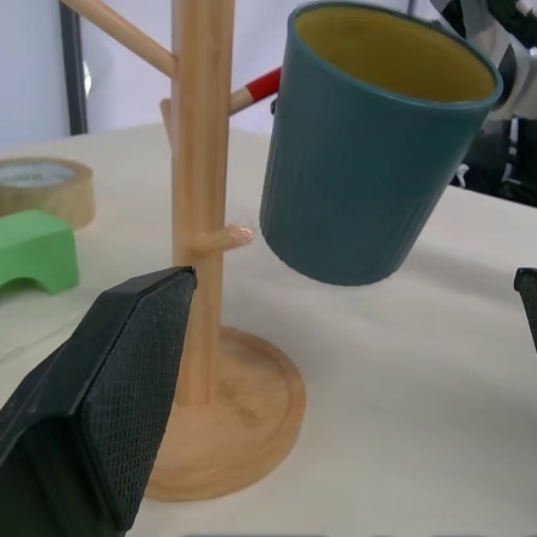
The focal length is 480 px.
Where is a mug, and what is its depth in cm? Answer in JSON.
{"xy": [385, 100], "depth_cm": 16.8}
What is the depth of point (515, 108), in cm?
30.9
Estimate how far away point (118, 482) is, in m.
0.065
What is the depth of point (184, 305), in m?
0.096
